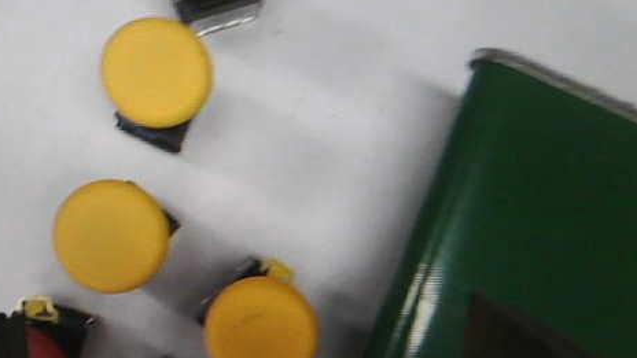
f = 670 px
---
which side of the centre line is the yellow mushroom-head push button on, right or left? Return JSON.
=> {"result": "left"}
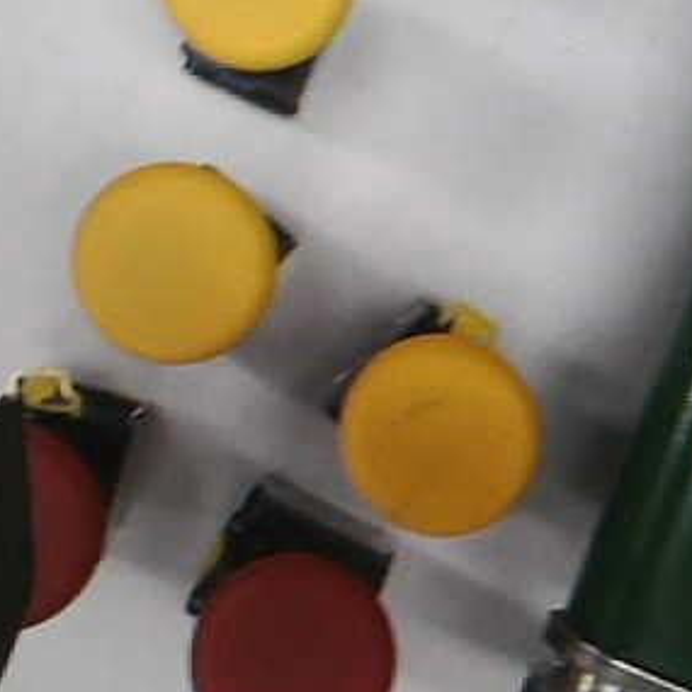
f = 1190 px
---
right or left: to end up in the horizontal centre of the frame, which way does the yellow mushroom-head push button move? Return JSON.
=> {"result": "right"}
